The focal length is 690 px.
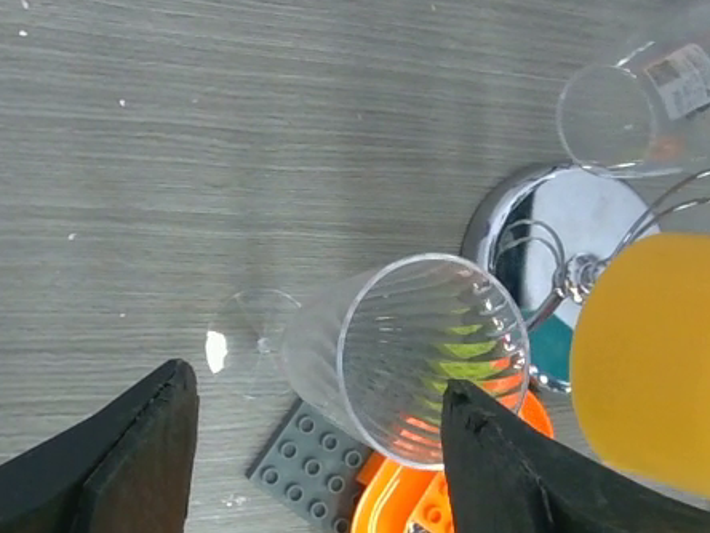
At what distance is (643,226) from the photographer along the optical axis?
1.451 feet

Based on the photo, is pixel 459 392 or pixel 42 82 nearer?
pixel 459 392

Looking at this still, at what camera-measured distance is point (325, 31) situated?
1.294ft

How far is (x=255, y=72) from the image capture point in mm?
377

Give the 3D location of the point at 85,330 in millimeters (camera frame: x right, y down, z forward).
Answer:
(-133, 32, 335)

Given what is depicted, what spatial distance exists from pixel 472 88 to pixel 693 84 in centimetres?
20.9

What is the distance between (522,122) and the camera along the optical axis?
436mm

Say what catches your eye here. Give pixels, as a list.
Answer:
- clear wine glass (410, 365)

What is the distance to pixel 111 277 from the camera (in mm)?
342

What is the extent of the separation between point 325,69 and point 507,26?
12.7cm

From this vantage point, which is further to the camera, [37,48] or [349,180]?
[349,180]

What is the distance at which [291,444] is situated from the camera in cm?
35.6

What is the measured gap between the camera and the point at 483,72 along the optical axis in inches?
16.90

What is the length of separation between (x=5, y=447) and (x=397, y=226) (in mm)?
234

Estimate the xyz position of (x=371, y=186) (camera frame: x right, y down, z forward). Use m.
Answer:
(0.009, -0.045, 0.396)

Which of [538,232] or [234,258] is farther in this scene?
[538,232]

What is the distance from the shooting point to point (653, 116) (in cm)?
24.6

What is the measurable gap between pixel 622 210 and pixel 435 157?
0.414 ft
